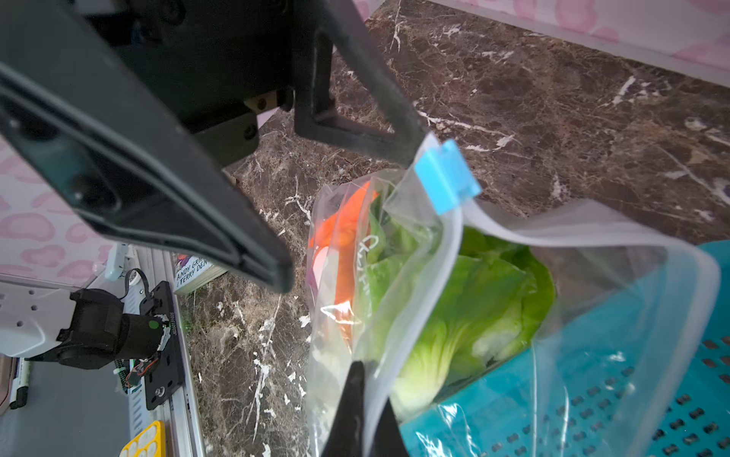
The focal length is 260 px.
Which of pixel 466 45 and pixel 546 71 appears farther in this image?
pixel 466 45

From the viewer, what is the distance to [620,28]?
323mm

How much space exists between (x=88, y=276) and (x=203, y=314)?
0.453 m

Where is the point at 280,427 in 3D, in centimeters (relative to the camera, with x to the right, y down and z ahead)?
(-10.1, 22.5, 31.0)

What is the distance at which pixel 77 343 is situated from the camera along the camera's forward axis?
12.65 inches

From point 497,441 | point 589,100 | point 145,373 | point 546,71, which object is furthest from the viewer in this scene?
point 145,373

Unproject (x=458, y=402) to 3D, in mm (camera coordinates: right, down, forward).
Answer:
(60, 102, 160)

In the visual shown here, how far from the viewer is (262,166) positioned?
0.514 m

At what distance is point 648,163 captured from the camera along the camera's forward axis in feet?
0.843

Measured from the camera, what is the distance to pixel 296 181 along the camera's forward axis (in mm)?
459

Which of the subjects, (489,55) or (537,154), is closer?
(537,154)

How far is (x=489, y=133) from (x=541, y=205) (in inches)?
4.46

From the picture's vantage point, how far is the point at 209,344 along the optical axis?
40.2 cm

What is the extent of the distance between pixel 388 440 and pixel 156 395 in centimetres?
50.8

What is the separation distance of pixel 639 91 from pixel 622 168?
95mm

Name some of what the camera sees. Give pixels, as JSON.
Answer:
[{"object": "green-white cabbage", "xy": [473, 309]}, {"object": "zipper", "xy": [447, 177]}]

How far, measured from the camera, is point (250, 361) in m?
0.360

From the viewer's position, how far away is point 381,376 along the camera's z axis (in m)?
0.080
